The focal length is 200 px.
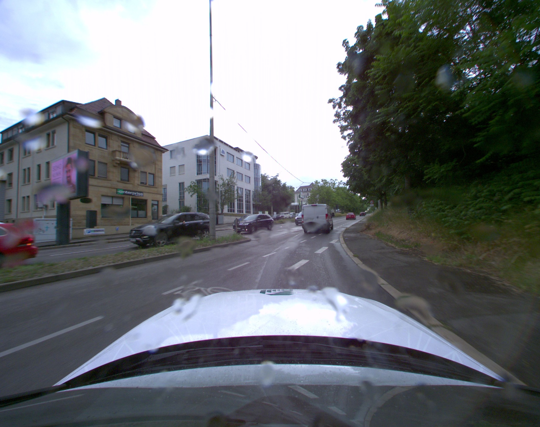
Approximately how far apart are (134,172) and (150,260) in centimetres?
2383

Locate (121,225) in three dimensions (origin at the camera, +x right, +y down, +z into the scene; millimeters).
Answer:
(-15538, 1336, 20676)

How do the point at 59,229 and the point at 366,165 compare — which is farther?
the point at 59,229

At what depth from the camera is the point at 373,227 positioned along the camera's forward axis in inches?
569

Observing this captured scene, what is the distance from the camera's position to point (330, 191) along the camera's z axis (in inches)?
2200

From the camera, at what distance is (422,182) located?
14615 millimetres

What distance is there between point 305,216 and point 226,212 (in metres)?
26.6

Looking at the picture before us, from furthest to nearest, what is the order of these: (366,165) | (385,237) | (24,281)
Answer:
(366,165) > (385,237) > (24,281)

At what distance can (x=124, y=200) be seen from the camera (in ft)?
79.5

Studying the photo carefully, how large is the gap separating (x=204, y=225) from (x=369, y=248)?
9394 mm

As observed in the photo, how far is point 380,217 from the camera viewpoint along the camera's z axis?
1502 cm

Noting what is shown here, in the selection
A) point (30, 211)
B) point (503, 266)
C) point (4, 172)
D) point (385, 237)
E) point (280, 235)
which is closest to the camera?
point (503, 266)

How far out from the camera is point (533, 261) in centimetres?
362

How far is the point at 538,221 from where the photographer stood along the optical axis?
4587 millimetres

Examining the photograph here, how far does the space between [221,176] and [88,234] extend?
2511 centimetres

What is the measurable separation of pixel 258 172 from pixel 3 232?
5103cm

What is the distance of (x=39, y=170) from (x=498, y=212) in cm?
3720

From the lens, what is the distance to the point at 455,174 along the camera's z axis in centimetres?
869

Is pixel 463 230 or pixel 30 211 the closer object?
pixel 463 230

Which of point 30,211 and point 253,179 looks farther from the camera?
point 253,179

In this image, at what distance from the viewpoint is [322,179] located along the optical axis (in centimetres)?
5779

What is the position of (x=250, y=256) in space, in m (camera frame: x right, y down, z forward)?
(-0.88, 1.62, 7.50)

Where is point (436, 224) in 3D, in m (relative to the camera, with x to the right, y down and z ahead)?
(5.54, 0.40, 6.87)
